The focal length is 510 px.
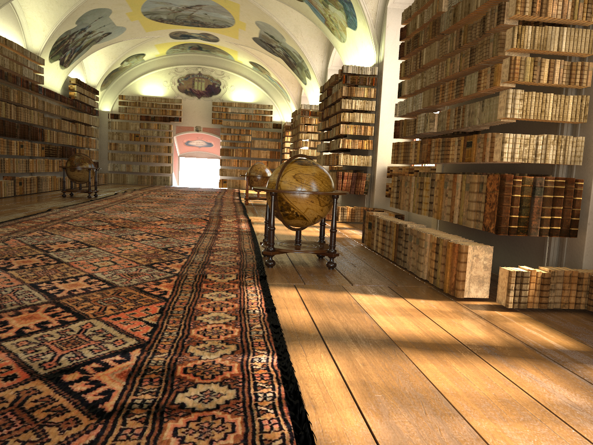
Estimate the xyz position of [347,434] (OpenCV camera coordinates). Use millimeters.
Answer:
(240, 953, 2430)

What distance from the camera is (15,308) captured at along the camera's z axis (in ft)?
13.4

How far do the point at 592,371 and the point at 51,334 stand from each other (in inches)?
144

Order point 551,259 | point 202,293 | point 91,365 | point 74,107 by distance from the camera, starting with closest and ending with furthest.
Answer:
point 91,365
point 202,293
point 551,259
point 74,107

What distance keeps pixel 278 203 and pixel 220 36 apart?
2054cm

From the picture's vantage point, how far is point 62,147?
21.3 metres

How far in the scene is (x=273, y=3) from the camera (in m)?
18.0

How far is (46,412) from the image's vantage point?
2442 mm

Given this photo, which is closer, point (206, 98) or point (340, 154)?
point (340, 154)

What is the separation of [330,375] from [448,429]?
803 mm

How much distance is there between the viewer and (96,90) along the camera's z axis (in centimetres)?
2599

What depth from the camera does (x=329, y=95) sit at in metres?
14.7

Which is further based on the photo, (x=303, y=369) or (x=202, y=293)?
(x=202, y=293)

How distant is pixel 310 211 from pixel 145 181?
23.5 m

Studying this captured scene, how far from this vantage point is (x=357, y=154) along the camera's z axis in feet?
47.7

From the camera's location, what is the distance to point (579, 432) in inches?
101

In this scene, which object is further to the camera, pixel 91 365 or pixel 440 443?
pixel 91 365

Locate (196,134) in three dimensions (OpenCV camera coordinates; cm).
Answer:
(-578, -570, 2971)

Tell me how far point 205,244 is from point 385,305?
3787 mm

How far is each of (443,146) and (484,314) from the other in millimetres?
2503

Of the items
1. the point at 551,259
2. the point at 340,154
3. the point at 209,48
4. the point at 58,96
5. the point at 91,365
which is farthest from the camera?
the point at 209,48

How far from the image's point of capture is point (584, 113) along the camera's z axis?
503cm

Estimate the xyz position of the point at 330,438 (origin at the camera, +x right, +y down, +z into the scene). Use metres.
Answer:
(0.16, 0.95, 2.39)
